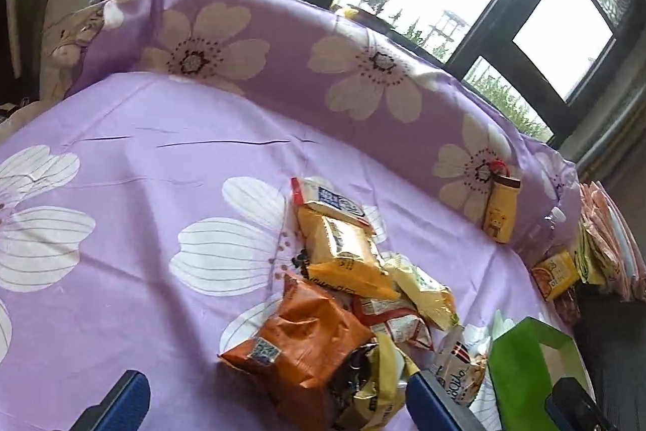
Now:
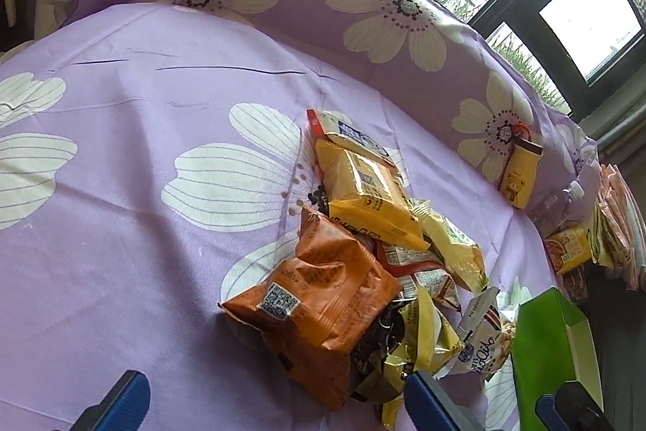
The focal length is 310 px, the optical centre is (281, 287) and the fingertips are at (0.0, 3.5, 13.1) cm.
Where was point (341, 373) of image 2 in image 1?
[318, 407]
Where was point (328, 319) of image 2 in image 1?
[304, 364]
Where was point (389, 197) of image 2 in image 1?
[360, 257]
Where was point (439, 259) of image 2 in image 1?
[411, 305]
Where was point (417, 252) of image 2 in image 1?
[390, 301]
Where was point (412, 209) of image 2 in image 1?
[383, 264]
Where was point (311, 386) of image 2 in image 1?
[296, 419]
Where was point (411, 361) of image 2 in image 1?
[376, 395]
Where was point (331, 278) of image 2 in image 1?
[307, 331]
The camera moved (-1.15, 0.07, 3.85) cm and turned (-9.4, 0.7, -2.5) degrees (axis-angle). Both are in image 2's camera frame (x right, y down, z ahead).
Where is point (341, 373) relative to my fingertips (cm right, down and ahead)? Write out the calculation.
Same point in image 1: (318, 407)
Lens distortion: small
Without the rotation = (318, 407) rotated by (9.4, -0.7, 2.5) degrees = (309, 353)
Disparity in x = 309 - 341 = -32 px
Pixels from centre = 309 - 281 = 28 px
Depth = (focal length · move right - pixels from centre · move ahead) / disparity = (310 · (-1.15) - 28 · 3.85) / (-32) = (-356.5 - 107.8) / (-32) = -464.3 / (-32) = 14.5 cm
Right of the camera ≈ 2.9 cm
Down from the camera ≈ 4.2 cm
From the fingertips = (right, down, depth) - fingertips = (2.9, 4.2, 14.5) - (0.0, 3.5, 13.1) = (2.9, 0.7, 1.4) cm
Would closing now pinch that exact spot? maybe
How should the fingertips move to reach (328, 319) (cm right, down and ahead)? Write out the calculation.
Same point in image 1: (304, 364)
Lens distortion: small
Without the rotation = (304, 364) rotated by (9.4, -0.7, 2.5) degrees = (297, 312)
Disparity in x = 297 - 328 = -31 px
Pixels from centre = 297 - 281 = 16 px
Depth = (focal length · move right - pixels from centre · move ahead) / disparity = (310 · (-1.15) - 16 · 3.85) / (-31) = (-356.5 - 61.6) / (-31) = -418.1 / (-31) = 13.5 cm
Right of the camera = (x - centre x) · depth / focal length = (328 - 281) · 13.5 / 310 = 2.0 cm
Down from the camera = (y - centre y) · depth / focal length = (319 - 287) · 13.5 / 310 = 1.4 cm
From the fingertips = (right, down, depth) - fingertips = (2.0, 1.4, 13.5) - (0.0, 3.5, 13.1) = (2.0, -2.1, 0.4) cm
Would closing now pinch that exact spot? no
